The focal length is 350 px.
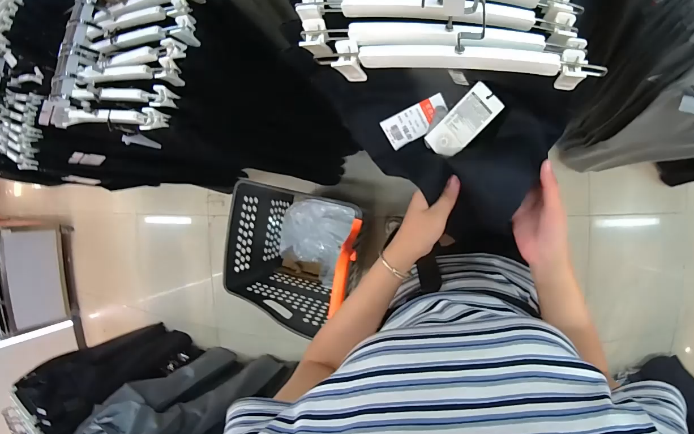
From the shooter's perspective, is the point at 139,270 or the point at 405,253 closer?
the point at 405,253

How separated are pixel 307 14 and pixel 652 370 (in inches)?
78.02

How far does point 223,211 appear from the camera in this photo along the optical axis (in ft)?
5.620

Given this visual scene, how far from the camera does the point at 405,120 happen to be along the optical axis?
0.446 m

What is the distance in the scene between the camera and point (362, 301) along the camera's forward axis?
0.420 m

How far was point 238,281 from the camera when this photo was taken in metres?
1.154

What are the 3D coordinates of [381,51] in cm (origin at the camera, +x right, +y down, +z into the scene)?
(3.0, -16.0, 31.0)

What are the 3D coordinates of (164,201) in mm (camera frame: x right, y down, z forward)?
(-1070, -80, 1835)

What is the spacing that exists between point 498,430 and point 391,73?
1.200ft

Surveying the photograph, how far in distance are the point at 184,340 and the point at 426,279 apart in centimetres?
188.6

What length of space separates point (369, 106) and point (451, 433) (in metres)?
0.367

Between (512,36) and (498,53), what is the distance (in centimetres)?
3.6

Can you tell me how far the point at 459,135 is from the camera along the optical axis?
0.409m

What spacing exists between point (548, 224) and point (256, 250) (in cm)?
109.4

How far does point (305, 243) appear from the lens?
1446 millimetres

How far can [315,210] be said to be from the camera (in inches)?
55.69

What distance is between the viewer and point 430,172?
0.370 meters

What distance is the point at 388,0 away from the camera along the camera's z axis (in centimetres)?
29.1

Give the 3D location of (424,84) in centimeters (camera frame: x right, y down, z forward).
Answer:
(9.1, -15.9, 39.0)
